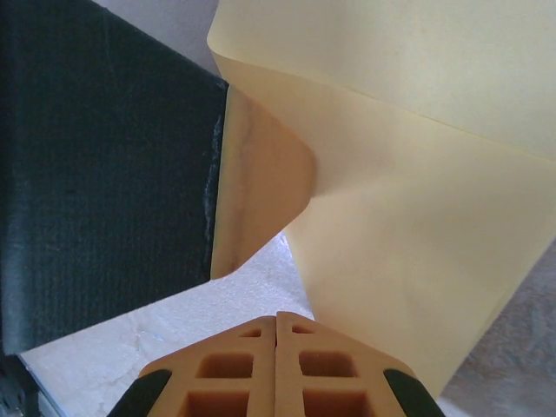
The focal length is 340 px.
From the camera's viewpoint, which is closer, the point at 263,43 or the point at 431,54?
the point at 431,54

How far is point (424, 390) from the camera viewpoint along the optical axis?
5.7 cm

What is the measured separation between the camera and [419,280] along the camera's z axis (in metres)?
0.084

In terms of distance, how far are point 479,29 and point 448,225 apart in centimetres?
4.0

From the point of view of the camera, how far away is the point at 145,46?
0.050 m

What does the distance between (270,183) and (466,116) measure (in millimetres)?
43

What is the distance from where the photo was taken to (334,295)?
0.324 feet

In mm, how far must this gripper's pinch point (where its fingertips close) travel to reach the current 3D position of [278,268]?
20

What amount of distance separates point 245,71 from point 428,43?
0.166 feet

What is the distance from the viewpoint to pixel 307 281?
10.3 centimetres

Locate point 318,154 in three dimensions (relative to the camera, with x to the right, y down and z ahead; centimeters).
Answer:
(1.1, -1.4, 9.2)

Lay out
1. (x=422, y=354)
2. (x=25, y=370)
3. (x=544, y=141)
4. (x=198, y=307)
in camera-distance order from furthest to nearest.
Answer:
(x=25, y=370), (x=198, y=307), (x=422, y=354), (x=544, y=141)

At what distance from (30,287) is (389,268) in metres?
0.075

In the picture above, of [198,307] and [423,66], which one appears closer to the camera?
[423,66]

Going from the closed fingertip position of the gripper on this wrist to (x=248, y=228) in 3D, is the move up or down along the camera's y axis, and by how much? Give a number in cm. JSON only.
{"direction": "up", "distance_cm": 2.9}

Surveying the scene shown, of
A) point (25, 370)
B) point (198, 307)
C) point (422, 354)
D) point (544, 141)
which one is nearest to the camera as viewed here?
point (544, 141)

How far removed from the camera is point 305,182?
0.090 meters

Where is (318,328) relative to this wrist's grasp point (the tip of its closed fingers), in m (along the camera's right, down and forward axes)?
(0.009, -0.005, -0.013)

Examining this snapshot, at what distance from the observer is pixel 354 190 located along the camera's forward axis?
0.291 feet

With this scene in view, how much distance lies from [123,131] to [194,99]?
1.3 cm

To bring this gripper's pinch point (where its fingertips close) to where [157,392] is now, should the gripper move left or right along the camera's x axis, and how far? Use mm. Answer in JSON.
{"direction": "left", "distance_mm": 21}

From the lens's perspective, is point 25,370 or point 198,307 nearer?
point 198,307

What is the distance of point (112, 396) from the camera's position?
0.201m

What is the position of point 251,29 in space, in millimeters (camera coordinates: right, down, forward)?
(-7, -50, 96)

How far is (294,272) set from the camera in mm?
105

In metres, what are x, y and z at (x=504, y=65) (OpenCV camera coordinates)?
(0.044, -0.027, 0.066)

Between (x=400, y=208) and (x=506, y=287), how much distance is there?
1.09 inches
